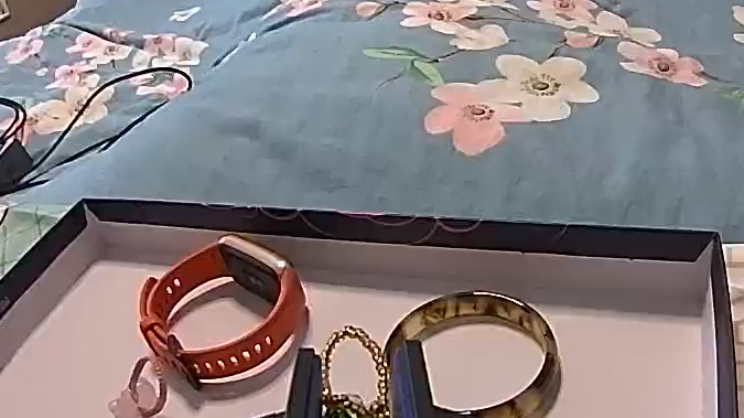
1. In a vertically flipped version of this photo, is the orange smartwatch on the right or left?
left
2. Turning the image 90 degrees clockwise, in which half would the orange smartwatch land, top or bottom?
top
